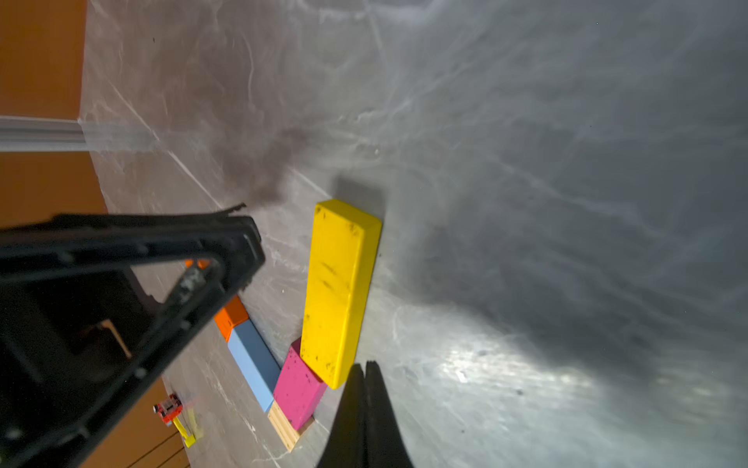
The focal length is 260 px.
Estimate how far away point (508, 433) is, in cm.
10.1
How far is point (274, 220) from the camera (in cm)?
16.8
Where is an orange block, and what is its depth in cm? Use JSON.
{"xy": [232, 316], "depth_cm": 21.2}
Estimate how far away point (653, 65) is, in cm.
6.1
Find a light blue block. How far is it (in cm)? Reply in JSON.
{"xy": [253, 356], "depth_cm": 20.1}
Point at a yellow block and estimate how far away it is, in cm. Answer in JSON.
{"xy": [346, 229], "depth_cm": 11.1}
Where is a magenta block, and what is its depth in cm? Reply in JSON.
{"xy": [300, 387], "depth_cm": 16.1}
